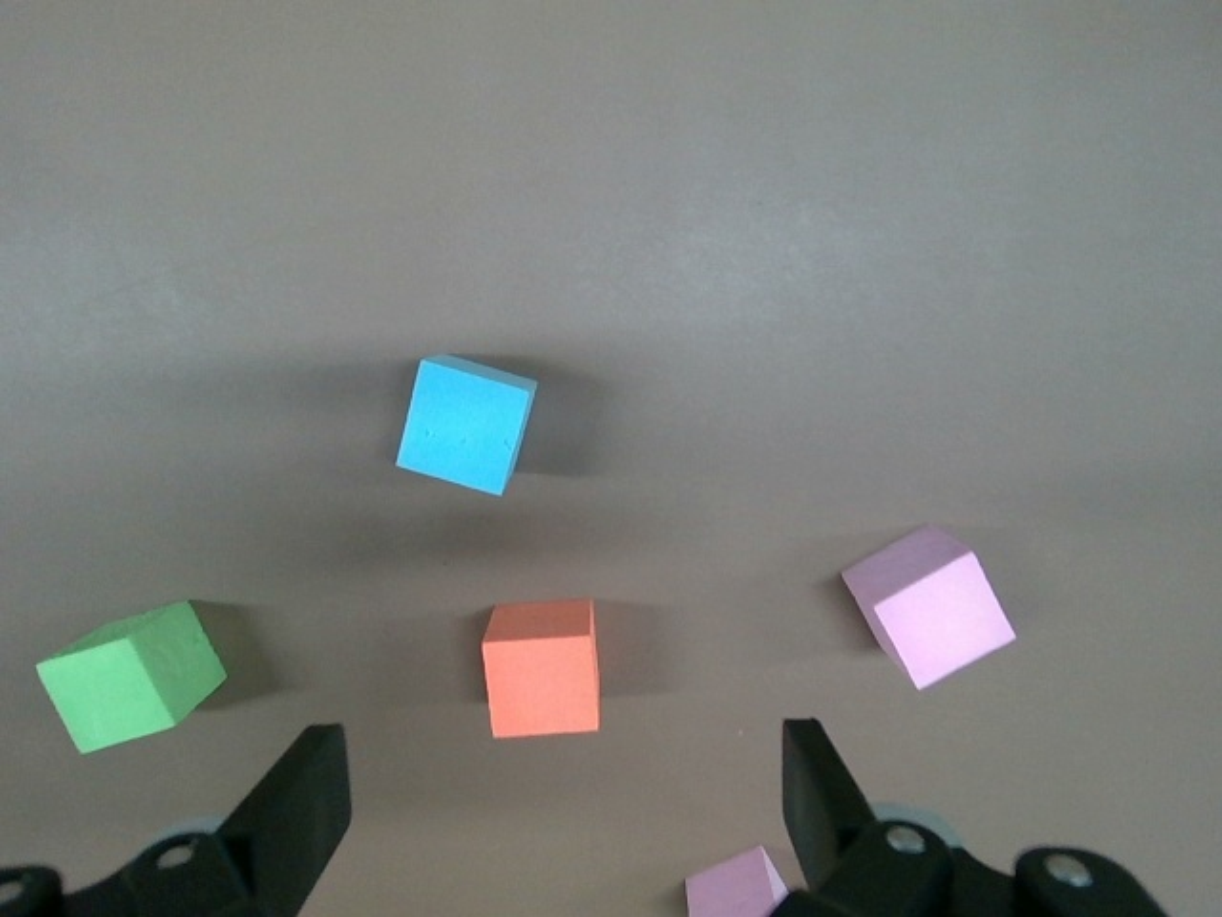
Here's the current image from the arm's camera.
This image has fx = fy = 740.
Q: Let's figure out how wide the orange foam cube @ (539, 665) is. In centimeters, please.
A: approx. 6.5 cm
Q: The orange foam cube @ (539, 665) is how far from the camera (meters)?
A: approx. 0.416 m
